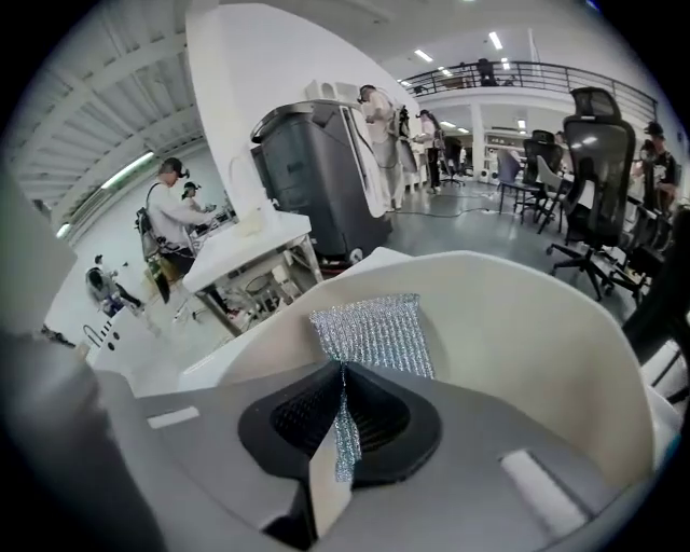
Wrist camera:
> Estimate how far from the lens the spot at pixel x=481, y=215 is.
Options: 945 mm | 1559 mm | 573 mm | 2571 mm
1559 mm
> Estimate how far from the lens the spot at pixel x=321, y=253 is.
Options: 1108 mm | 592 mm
1108 mm
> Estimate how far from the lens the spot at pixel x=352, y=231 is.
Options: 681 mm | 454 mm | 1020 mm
1020 mm
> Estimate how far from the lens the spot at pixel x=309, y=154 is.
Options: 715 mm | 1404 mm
715 mm
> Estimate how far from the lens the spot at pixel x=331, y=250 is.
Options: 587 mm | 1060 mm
1060 mm
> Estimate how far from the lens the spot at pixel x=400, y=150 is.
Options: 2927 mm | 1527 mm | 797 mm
1527 mm
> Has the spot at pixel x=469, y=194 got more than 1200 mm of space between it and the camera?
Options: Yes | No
Yes
